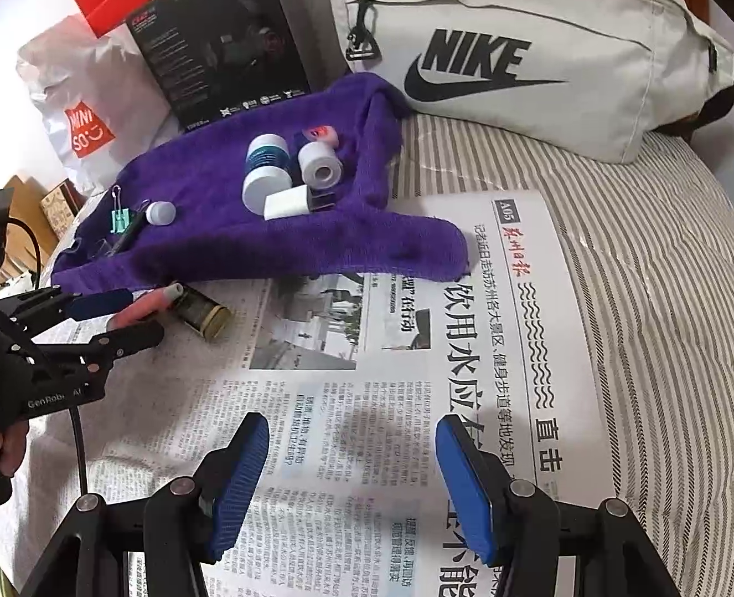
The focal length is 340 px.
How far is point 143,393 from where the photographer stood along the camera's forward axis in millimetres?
177

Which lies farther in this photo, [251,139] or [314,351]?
[251,139]

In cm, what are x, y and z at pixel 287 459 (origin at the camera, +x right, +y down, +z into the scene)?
(-3.6, 7.2, 13.8)

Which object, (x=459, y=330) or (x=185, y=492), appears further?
(x=459, y=330)

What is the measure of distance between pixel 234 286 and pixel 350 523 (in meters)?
0.16

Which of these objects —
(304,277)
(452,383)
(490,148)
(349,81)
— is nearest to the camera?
(452,383)

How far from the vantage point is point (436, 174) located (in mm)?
242

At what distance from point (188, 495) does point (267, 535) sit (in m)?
0.07

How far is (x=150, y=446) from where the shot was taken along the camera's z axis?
152 millimetres

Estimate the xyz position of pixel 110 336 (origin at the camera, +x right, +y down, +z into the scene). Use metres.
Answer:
(-0.153, 0.019, 0.161)

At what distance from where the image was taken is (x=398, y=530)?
110mm

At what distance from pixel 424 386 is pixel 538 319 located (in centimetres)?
6.7

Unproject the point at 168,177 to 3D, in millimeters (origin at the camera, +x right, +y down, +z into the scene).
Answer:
(-235, -152, 341)

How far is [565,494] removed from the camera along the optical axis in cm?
10.4

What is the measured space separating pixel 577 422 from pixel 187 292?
0.777ft

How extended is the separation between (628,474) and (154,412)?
0.835 ft

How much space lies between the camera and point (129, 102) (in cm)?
33.0

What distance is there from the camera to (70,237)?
372 millimetres

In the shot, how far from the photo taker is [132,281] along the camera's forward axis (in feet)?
0.74

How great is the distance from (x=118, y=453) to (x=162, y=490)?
5.49 inches

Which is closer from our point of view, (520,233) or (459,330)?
(459,330)

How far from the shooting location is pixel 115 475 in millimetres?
140

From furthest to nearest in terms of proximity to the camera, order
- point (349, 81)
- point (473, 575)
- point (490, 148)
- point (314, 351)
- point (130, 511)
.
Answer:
point (349, 81), point (490, 148), point (314, 351), point (473, 575), point (130, 511)
